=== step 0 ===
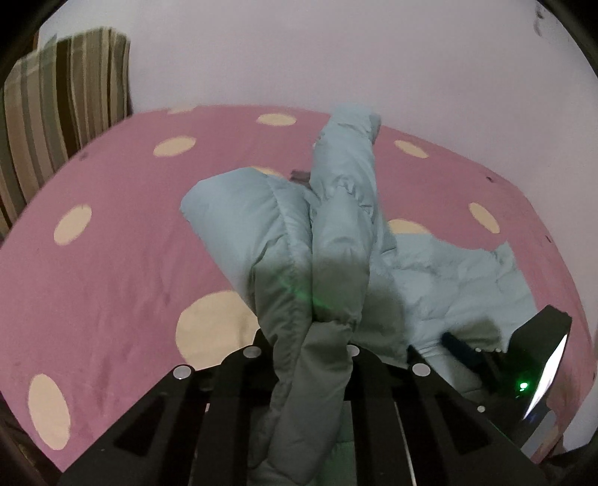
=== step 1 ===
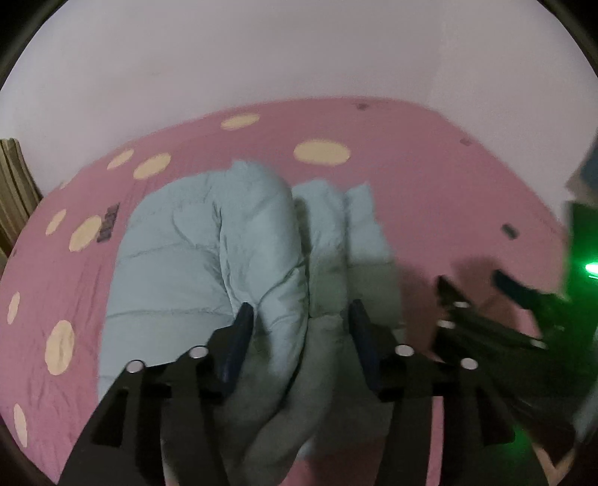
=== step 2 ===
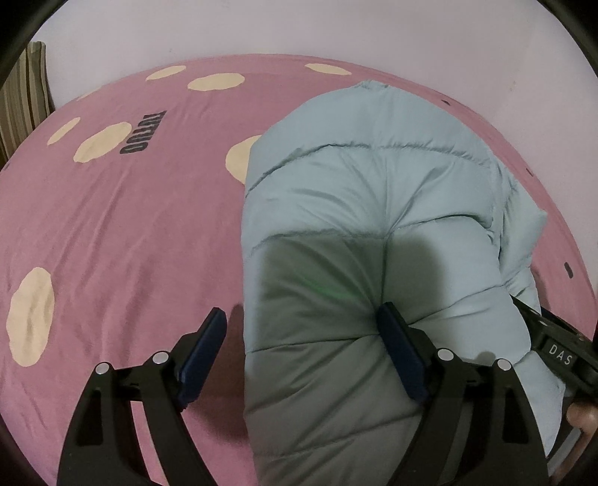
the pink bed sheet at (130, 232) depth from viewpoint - 141 mm.
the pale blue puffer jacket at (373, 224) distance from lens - 114 mm.
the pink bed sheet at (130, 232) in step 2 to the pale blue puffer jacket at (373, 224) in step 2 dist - 170 mm.
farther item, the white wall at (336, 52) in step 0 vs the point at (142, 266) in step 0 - The white wall at (336, 52) in step 0.
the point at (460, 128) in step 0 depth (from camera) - 599 mm.
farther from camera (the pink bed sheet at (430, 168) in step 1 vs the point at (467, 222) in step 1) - The pink bed sheet at (430, 168) in step 1.
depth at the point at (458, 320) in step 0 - 207 mm.
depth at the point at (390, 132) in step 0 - 629 mm.
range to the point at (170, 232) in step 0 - 275 mm.
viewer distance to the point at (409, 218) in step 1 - 299 mm.
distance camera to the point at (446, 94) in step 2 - 534 mm.
